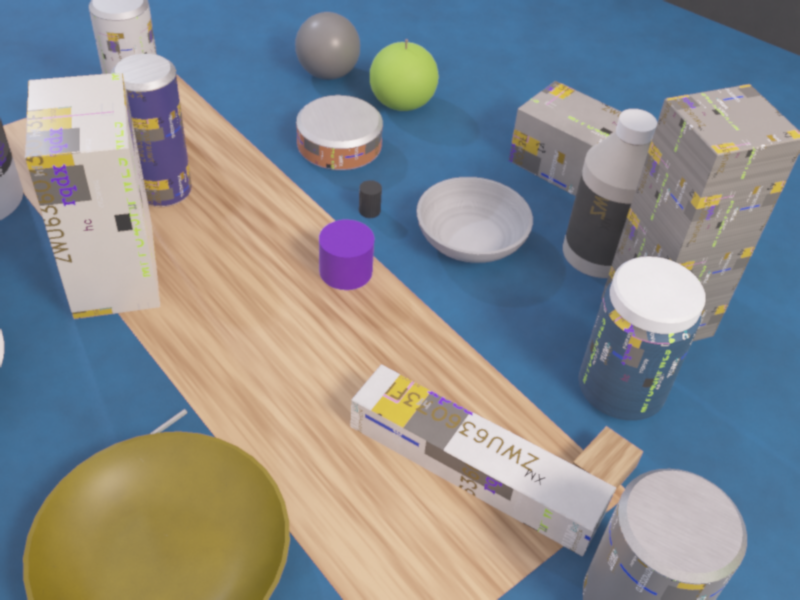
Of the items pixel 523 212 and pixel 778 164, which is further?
pixel 523 212

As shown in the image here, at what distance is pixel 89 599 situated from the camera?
576 millimetres

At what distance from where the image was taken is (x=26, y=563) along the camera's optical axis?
1.856ft

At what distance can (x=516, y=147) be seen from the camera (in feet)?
2.967

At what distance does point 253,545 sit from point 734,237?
412 millimetres

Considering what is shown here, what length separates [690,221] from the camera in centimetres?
64.6

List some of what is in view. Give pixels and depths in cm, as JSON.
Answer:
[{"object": "bottle", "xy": [607, 194], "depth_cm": 74.9}, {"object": "cylinder", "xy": [346, 254], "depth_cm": 75.7}]

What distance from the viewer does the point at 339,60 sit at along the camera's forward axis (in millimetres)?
961

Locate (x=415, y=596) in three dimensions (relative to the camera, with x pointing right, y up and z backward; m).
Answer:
(0.010, -0.195, -0.597)

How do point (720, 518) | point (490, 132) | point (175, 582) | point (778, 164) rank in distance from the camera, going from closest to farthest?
point (720, 518) < point (175, 582) < point (778, 164) < point (490, 132)

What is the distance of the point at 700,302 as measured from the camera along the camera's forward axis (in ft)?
2.078

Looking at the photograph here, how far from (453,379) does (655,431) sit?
0.161 metres

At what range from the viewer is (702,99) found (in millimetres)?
646

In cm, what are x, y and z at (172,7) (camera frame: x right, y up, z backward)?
(-27.3, 35.1, -108.9)

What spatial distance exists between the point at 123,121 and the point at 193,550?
0.307 metres

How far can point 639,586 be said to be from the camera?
52.3 cm

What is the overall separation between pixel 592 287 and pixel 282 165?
325 mm

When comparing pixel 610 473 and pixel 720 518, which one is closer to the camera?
pixel 720 518
